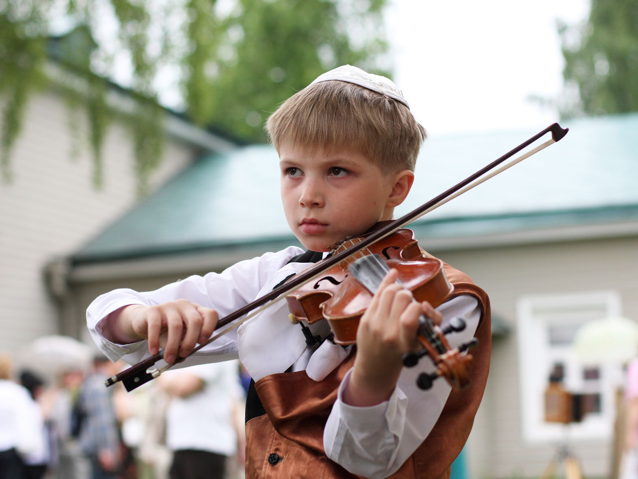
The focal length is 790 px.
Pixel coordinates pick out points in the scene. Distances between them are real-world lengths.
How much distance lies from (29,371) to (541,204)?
651cm

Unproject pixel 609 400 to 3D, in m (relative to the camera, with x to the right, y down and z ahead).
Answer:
(3.65, 2.03, 9.99)

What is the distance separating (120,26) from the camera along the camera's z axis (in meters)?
6.95

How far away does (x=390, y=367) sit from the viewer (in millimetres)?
1215

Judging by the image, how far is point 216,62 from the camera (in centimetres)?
2161

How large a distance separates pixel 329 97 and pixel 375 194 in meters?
0.22

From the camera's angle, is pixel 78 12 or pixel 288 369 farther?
pixel 78 12

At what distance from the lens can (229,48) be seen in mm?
24050

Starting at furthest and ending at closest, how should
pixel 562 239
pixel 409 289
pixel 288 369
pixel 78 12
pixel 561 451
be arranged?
pixel 562 239 → pixel 561 451 → pixel 78 12 → pixel 288 369 → pixel 409 289

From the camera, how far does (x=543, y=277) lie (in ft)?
33.5

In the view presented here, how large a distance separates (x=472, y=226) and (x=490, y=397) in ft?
7.16

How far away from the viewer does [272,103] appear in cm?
2220

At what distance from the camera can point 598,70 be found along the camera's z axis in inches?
862

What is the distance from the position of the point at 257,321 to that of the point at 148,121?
20.7ft

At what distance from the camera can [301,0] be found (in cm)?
1795

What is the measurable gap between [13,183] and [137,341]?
33.0 feet

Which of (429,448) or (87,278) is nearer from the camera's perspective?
(429,448)

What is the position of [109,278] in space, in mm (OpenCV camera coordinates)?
(-3041, 569, 11512)

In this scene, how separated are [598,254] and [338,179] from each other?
919 cm

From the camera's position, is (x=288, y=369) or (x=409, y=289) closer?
(x=409, y=289)

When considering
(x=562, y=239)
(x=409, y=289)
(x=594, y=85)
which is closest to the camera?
(x=409, y=289)

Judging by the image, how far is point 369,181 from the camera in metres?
1.54

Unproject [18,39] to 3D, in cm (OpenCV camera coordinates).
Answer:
(-247, -164, 655)
